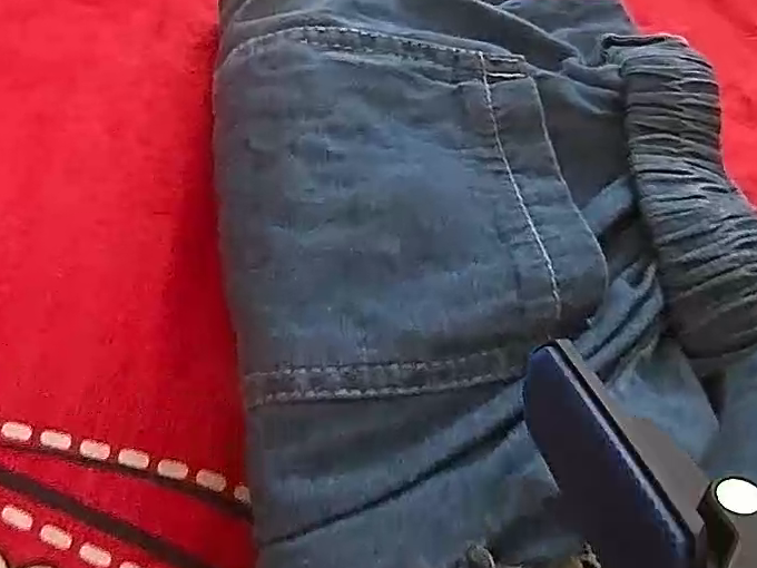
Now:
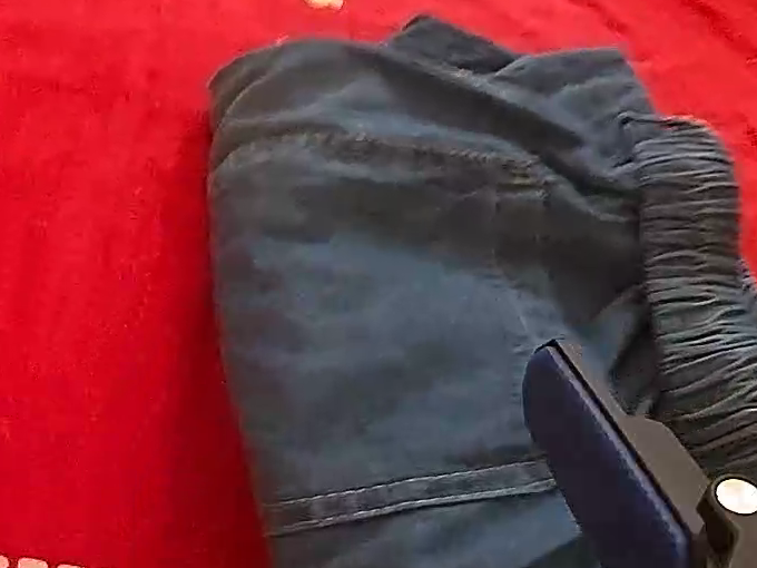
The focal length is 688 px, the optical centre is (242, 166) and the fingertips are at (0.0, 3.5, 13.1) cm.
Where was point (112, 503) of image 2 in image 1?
[102, 371]
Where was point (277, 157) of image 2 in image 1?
[278, 48]
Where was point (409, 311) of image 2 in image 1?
[403, 194]
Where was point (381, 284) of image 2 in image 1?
[376, 164]
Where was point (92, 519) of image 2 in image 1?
[81, 386]
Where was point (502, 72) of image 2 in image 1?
[499, 2]
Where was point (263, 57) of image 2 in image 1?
out of view
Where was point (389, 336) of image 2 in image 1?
[382, 219]
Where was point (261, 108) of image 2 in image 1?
[266, 10]
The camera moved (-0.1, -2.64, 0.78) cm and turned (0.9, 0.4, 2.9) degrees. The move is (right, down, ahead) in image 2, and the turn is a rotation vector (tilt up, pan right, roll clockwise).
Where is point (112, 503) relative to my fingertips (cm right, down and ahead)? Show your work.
In image 1: (102, 371)
Lens distortion: too large to triangulate
Depth by eye ~ 14.3 cm
Right of the camera ~ -3.0 cm
Down from the camera ~ 7.8 cm
Offset = (right, down, depth) - fingertips = (-3.0, 7.8, 14.3) - (0.0, 3.5, 13.1) = (-3.0, 4.3, 1.2) cm
Between the fingers? no
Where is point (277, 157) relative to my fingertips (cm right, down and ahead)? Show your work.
In image 1: (278, 48)
Lens distortion: small
Without the rotation = (278, 48) rotated by (-0.9, -0.4, -2.9) degrees = (267, 58)
Parallax in y = 58 - 157 = -99 px
Pixels from centre = 58 - 166 = -108 px
Depth = (focal length * move down - pixels from centre * move ahead) / parallax = (688 * (-2.64) - (-108) * 0.78) / (-99) = (-1816.32 - (-84.24)) / (-99) = -1732.08 / (-99) = 17.5 cm
Right of the camera = (x - centre x) * depth / focal length = (277 - 242) * 17.5 / 688 = 0.9 cm
Down from the camera = (y - centre y) * depth / focal length = (157 - 166) * 17.5 / 688 = -0.2 cm
Offset = (right, down, depth) - fingertips = (0.9, -0.2, 17.5) - (0.0, 3.5, 13.1) = (0.9, -3.7, 4.4) cm
Between the fingers? no
